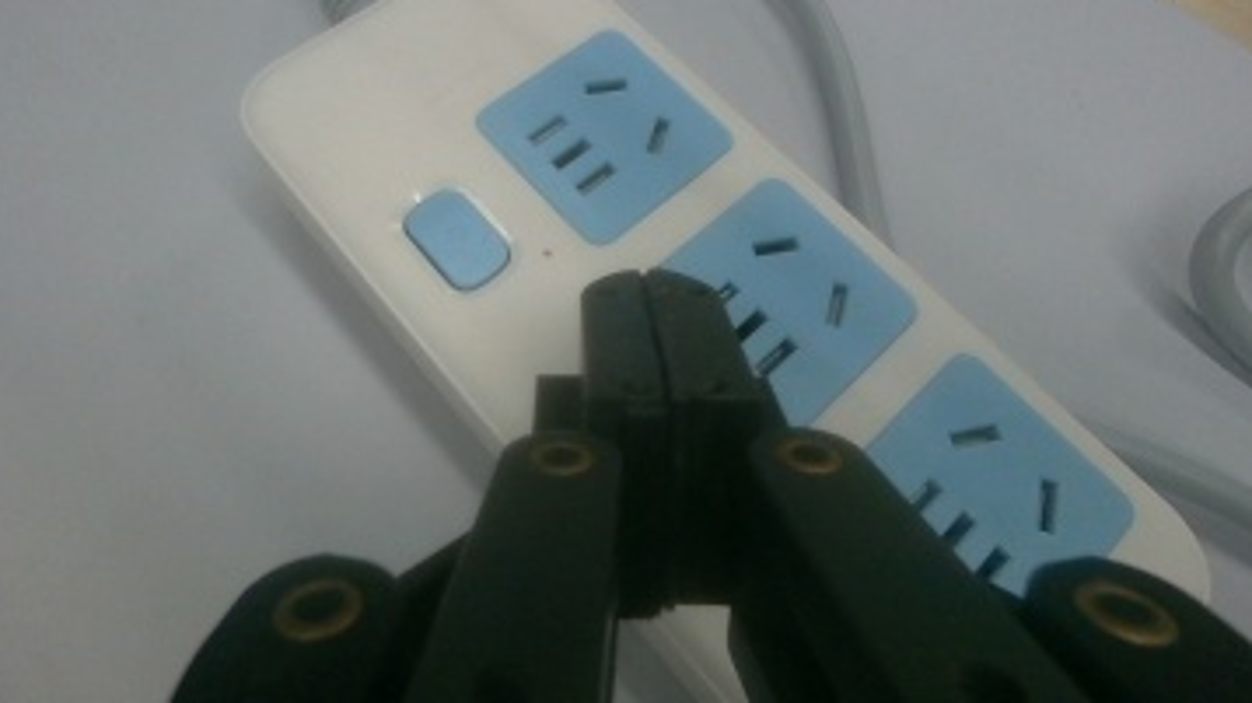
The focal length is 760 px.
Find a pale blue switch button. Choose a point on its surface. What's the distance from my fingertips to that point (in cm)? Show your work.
Where the fingertips would meet: pixel (635, 327), depth ≈ 11.2 cm
Pale blue switch button: pixel (459, 239), depth ≈ 12.5 cm
Ahead = object depth − fingertip depth = 12.5 − 11.2 = 1.3 cm
Right of the fingertips ≈ -2.8 cm
Down from the fingertips ≈ -1.4 cm
Distance = √(ahead² + right² + down²) = √(1.3² + (-2.8)² + (-1.4)²) = 3.4 cm
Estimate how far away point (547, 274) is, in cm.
12.4
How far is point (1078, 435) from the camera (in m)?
0.117
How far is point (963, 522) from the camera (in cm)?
11.1
